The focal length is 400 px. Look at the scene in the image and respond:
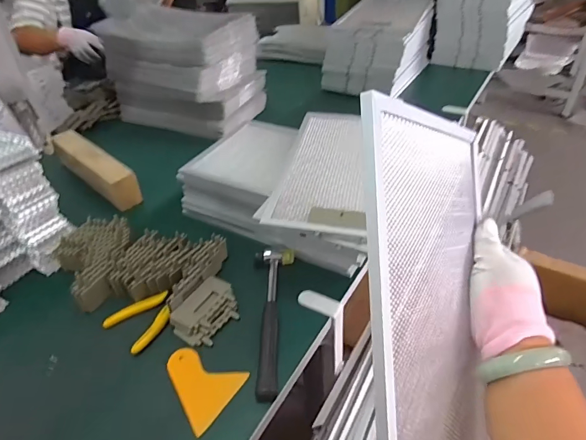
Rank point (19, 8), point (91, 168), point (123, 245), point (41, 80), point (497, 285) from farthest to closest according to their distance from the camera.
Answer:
point (19, 8)
point (41, 80)
point (91, 168)
point (123, 245)
point (497, 285)

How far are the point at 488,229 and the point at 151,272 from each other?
43.7cm

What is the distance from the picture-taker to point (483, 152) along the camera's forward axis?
3.553ft

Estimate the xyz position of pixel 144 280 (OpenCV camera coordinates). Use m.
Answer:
(-0.209, 0.085, 0.566)

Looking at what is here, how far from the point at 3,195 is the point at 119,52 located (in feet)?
1.843

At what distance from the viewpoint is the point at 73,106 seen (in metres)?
1.035

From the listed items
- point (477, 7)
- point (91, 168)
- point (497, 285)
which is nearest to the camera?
point (497, 285)

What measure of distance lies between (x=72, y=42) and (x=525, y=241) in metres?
2.517

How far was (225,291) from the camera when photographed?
0.569m

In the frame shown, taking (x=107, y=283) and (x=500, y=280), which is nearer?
(x=500, y=280)

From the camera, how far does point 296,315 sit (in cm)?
55.8

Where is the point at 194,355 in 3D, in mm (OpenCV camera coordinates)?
(-125, 173, 514)

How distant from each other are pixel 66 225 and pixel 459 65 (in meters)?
1.145

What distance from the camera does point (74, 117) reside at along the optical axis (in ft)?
3.400

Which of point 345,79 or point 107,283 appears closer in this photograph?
point 107,283

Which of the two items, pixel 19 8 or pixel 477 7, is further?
pixel 19 8

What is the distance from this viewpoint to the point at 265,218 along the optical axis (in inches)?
21.05

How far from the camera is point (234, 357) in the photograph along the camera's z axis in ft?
1.683

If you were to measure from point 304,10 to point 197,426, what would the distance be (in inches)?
56.61

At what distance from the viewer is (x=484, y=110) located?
8.081 ft

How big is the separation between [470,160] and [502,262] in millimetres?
108

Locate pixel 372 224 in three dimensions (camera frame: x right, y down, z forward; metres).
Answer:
(0.052, 0.003, 0.266)

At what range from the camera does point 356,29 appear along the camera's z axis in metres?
1.014
